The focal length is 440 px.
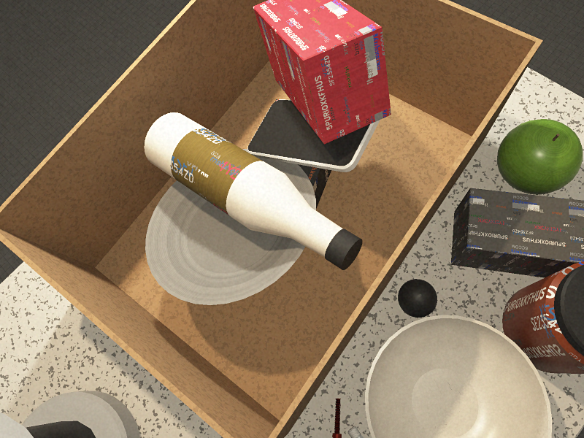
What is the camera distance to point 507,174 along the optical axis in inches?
18.49

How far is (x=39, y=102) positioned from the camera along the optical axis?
183.7 cm

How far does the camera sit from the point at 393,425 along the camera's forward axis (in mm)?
425

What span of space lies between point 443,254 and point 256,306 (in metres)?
0.217

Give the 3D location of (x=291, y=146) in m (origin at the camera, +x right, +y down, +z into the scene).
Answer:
(0.000, -0.069, 0.417)

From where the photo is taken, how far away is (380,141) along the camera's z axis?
54.0cm

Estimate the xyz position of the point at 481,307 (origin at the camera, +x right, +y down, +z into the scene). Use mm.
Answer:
(202, 94, 465)

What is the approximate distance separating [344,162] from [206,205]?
0.559ft

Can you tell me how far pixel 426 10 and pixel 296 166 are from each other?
0.628ft

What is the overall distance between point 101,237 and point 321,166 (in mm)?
285

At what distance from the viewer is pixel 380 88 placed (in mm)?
340

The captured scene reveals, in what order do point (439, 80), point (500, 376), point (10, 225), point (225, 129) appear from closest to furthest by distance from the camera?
point (10, 225) < point (500, 376) < point (439, 80) < point (225, 129)

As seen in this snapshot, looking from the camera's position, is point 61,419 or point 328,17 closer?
point 328,17

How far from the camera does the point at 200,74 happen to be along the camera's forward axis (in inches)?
19.52

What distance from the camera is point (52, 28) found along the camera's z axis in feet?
6.456

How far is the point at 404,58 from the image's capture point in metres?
0.486

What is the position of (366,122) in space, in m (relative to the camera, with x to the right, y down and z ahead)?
(0.061, -0.079, 0.356)

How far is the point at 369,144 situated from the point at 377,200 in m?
0.074

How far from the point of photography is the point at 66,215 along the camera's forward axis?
1.450 feet

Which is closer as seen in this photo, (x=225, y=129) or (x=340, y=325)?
(x=340, y=325)

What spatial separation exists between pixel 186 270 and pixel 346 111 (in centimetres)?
21.1

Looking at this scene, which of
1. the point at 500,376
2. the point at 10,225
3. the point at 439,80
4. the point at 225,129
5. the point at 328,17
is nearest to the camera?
the point at 328,17

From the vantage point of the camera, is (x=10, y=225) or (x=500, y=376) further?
(x=500, y=376)
